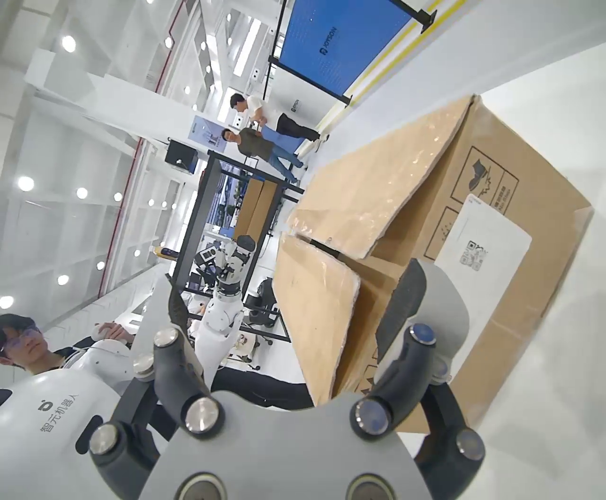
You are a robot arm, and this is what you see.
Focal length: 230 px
A string stretched from point [445, 309] to point [478, 174] would measure 11.8 centimetres.
The distance from the camera to point [184, 131] exceeds that to point [478, 174] by 339.9 centimetres.
From where the picture was taken, point [282, 399] is about 108.9 centimetres away.
